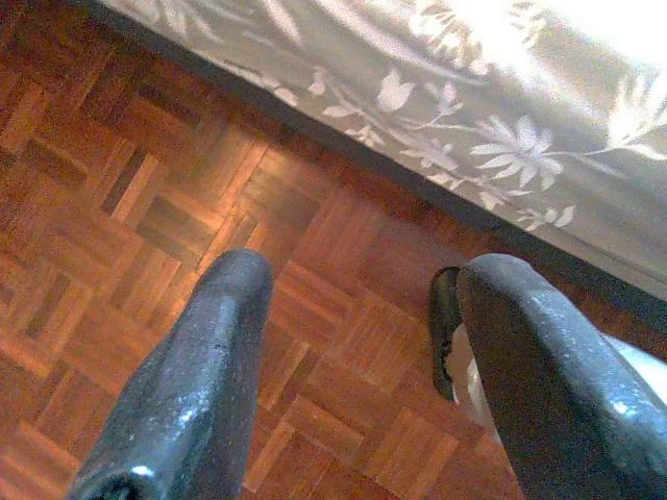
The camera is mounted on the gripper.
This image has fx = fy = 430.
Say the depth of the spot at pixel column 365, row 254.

Around 670 millimeters.

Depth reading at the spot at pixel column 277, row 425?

It's 685 millimeters away.

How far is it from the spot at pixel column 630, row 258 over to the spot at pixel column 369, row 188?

That's roughly 378 millimeters.

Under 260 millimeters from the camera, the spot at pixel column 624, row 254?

Nope

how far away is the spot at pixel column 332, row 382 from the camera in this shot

It's 673 millimeters away.

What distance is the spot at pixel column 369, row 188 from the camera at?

About 672 millimeters from the camera.

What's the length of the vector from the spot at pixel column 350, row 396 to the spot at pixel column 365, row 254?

229 millimeters

